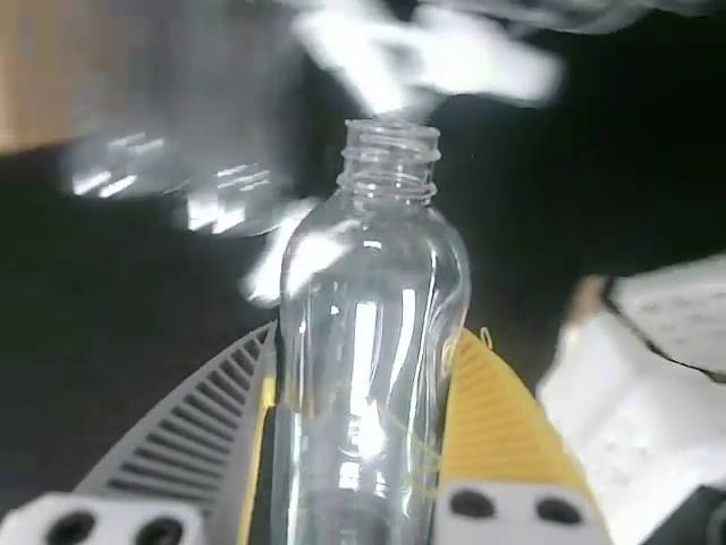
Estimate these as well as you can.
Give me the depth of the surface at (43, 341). 29.9 cm.
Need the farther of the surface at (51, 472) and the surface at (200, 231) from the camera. The surface at (51, 472).
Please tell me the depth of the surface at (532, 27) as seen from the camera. 17.8 cm.
